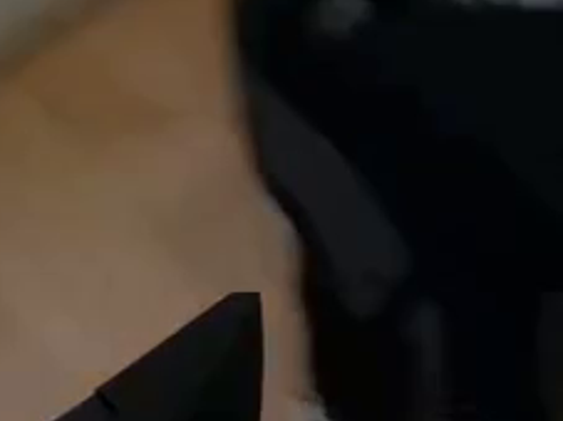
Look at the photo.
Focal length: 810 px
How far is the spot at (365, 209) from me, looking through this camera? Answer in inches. 6.8 inches.
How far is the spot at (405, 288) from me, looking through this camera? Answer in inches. 6.4 inches.
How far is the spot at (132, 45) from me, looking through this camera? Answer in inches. 10.6 inches.
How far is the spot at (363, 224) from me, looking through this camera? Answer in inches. 6.8 inches.
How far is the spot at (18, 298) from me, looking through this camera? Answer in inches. 9.5 inches.
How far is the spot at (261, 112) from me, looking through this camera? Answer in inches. 7.7 inches.
